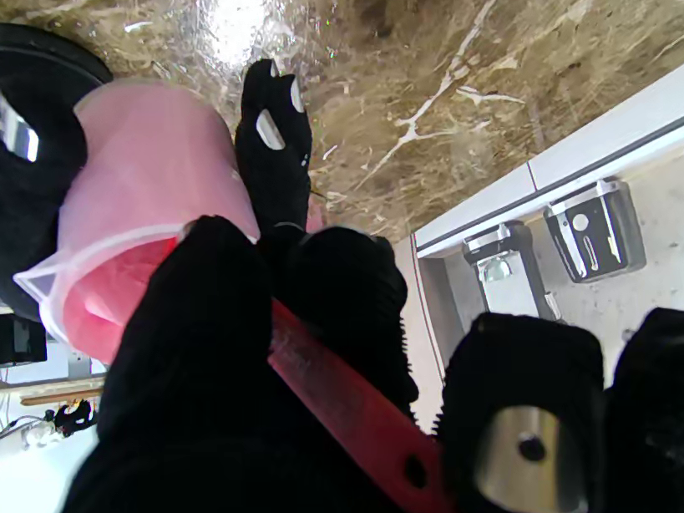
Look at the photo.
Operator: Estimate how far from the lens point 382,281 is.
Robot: 9.0 cm
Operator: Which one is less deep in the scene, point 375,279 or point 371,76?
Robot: point 375,279
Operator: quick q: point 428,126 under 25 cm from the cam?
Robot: no
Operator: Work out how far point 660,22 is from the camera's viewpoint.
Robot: 34.0 cm
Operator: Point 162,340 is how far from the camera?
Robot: 7.0 cm
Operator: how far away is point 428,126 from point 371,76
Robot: 10.2 cm
